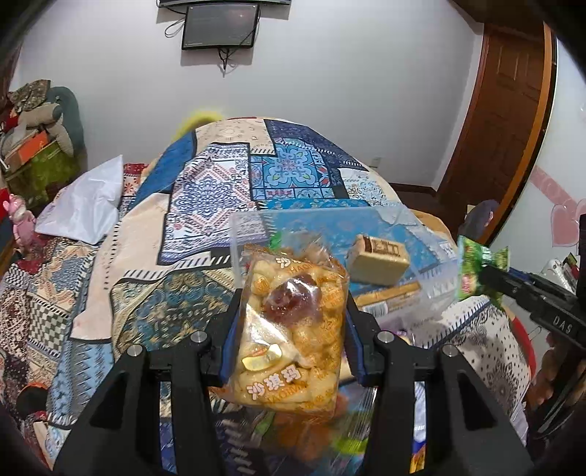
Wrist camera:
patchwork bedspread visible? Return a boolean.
True
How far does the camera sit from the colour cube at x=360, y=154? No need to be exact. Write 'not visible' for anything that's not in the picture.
not visible
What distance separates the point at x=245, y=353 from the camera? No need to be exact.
8 cm
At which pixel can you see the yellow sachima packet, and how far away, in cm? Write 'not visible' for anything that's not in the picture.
x=293, y=329, 8 cm
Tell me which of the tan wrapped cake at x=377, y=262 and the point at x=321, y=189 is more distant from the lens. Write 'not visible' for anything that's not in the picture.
The point at x=321, y=189
